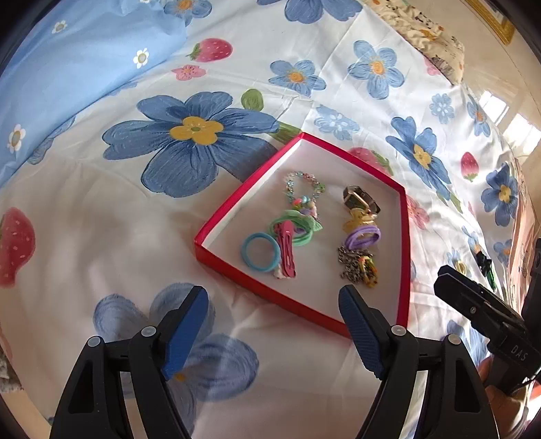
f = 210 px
Report the depth value at point 361,336. Use cm. Number only.
Answer: 7.6
farther from camera: point 170,66 than point 116,103? Yes or no?
Answer: yes
From this vantage point, how far off is point 185,215, in cm? Number only.
Answer: 20.3
whats closer to the camera point 176,189 or point 216,113
Answer: point 176,189
Camera distance of point 96,213, in cm? Number only.
Answer: 16.5
